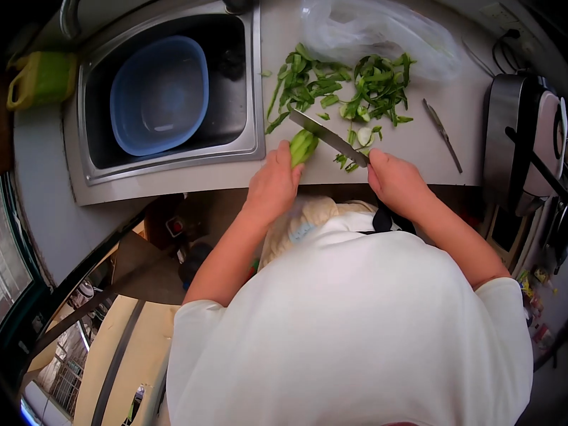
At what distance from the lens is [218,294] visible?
307mm

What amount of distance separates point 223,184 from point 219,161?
4.7 cm

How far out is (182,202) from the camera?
1.11m

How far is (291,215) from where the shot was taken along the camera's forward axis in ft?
1.51

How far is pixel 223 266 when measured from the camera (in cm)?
31.9

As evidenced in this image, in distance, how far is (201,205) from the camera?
1.23 meters

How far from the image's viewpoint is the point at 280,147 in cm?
36.2

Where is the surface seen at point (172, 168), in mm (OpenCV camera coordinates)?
(-235, -94, 411)

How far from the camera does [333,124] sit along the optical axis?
1.234ft

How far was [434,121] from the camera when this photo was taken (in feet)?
1.17

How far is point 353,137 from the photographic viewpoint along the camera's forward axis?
38.5cm

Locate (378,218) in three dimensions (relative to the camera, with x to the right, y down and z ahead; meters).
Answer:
(0.144, 0.007, 0.310)

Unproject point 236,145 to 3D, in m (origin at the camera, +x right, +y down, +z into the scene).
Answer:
(-0.090, -0.128, 0.395)

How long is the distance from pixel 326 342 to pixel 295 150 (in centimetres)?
29.6
